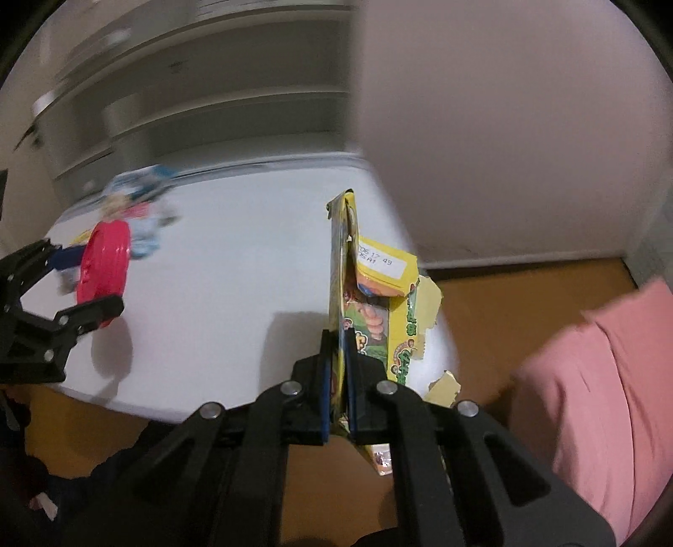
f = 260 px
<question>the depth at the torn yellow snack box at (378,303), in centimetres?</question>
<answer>Roughly 13.7 centimeters</answer>
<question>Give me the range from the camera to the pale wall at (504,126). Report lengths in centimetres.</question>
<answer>Roughly 58.5 centimeters</answer>
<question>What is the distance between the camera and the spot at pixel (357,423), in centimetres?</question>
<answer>Roughly 6.5 centimeters</answer>
